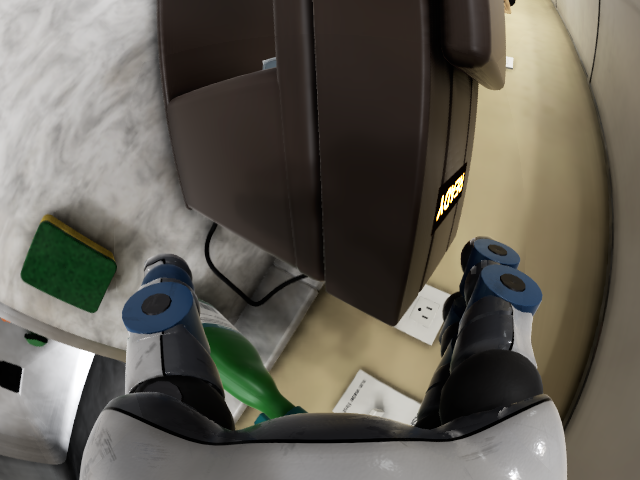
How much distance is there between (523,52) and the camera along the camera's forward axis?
449 mm

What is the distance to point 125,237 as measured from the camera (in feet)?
0.76

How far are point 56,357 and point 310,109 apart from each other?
0.61 meters

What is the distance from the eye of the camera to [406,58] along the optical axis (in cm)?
6.9

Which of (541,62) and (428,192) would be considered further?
(541,62)

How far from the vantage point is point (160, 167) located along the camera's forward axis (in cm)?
24.1

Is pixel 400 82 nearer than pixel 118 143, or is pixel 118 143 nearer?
pixel 400 82

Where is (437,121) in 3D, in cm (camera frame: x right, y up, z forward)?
(4.4, 4.5, 8.5)

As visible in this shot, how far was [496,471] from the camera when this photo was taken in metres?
0.02

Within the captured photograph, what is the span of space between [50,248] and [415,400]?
0.42 meters

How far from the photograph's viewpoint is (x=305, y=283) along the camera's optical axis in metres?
0.39

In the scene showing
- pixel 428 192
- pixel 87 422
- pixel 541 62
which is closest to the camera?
pixel 428 192

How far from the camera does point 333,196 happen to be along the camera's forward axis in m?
0.12

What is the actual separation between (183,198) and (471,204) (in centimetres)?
39.7

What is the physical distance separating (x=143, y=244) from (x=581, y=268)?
1.850ft

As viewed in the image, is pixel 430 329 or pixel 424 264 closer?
pixel 424 264

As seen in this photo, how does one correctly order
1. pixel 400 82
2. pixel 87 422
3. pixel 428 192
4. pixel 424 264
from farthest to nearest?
pixel 87 422, pixel 424 264, pixel 428 192, pixel 400 82

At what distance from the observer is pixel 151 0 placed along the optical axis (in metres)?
0.15

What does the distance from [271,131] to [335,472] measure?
0.14 m

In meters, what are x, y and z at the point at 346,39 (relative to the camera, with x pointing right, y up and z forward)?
(0.010, 0.076, 0.079)

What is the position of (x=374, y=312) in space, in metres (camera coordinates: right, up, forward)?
(0.029, -0.039, 0.136)

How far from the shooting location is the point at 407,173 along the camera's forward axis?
90 millimetres

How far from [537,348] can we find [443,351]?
0.27 meters
